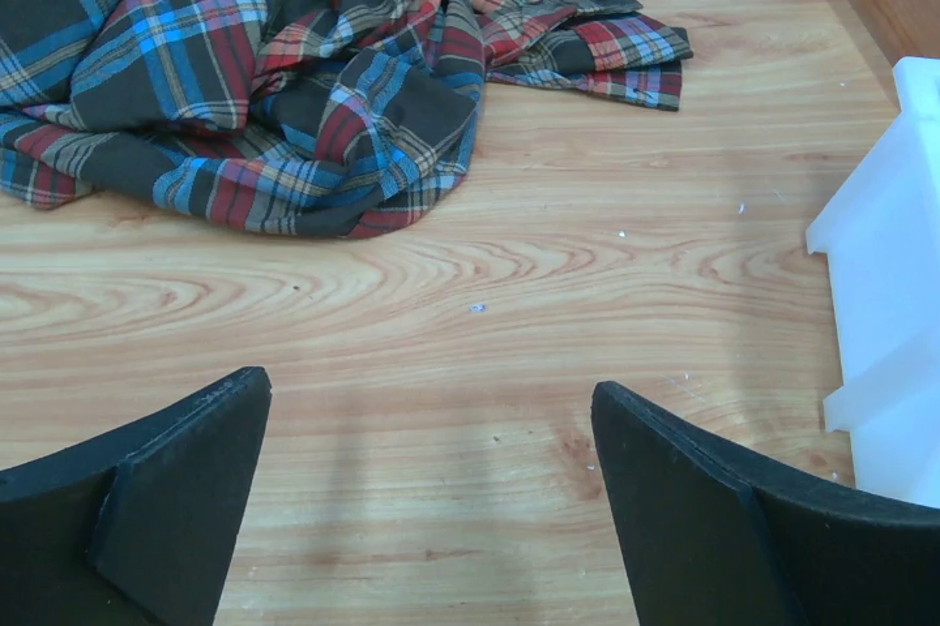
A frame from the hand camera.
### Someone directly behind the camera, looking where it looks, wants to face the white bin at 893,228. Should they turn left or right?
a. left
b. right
b

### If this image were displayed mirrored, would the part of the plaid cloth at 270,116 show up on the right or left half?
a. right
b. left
a

